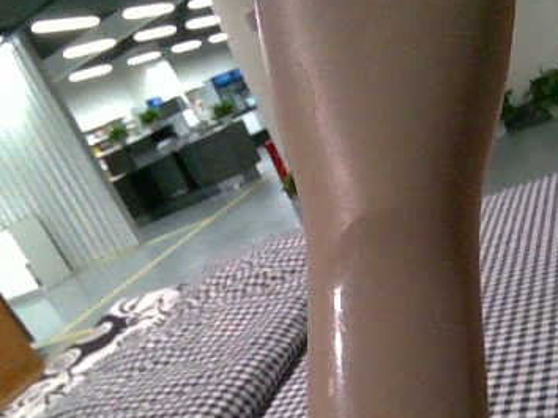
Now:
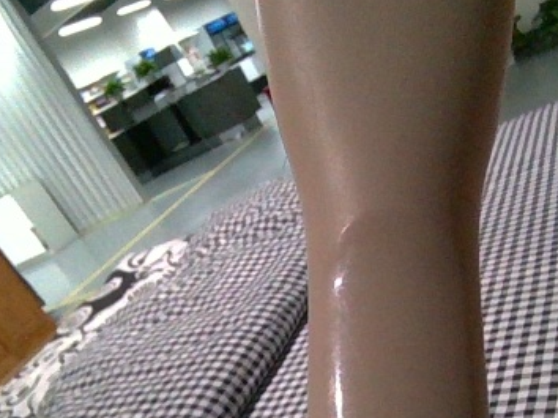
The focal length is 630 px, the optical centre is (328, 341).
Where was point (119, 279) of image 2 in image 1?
[109, 324]
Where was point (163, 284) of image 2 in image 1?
[152, 333]
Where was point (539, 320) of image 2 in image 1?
[506, 391]
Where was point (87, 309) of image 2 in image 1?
[75, 352]
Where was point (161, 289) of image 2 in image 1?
[150, 338]
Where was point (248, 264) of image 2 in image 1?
[235, 318]
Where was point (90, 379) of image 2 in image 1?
out of view
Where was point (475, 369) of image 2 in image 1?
on the gripper
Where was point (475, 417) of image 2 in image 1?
on the gripper
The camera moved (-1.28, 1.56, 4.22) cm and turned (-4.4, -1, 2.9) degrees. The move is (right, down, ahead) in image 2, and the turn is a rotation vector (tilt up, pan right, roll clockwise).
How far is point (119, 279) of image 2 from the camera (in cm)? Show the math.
Same point in image 1: (109, 324)
Lens distortion: small
Corrected for the turn = (109, 324) rotated by (4.4, 1, -2.9) degrees = (119, 286)
Parallax in y = 286 - 279 = 7 px, too small to triangulate
Depth by eye ≈ 185.9 cm
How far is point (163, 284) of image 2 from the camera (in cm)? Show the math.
Same point in image 1: (152, 333)
Lens distortion: small
Corrected for the turn = (152, 333) rotated by (4.4, 1, -2.9) degrees = (162, 293)
Parallax in y = 293 - 284 = 9 px, too small to triangulate
Depth by eye ≈ 132.5 cm
